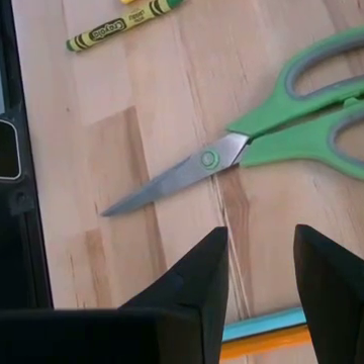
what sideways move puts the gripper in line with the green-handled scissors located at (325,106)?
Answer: Right: 3.6cm
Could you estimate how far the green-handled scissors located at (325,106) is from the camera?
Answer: Roughly 16.0cm
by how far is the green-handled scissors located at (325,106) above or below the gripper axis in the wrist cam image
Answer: Up: 3.5cm
